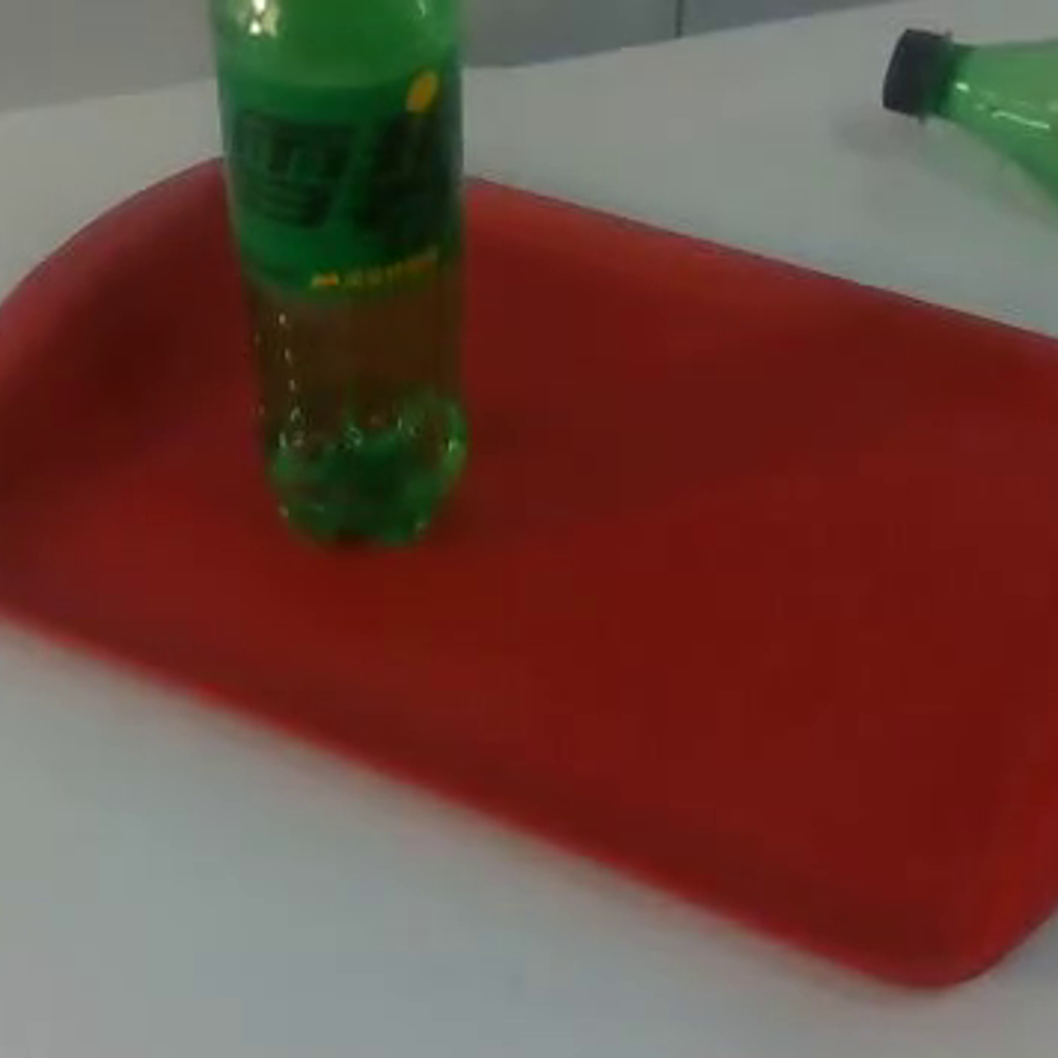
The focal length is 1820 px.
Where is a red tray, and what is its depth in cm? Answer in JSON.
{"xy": [821, 595], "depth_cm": 53.8}
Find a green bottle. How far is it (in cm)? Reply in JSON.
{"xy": [340, 90], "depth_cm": 43.6}
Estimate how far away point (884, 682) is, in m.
0.52
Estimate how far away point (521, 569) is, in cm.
54.9
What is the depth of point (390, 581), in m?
0.55
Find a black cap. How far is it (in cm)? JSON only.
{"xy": [922, 60], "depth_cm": 65.4}
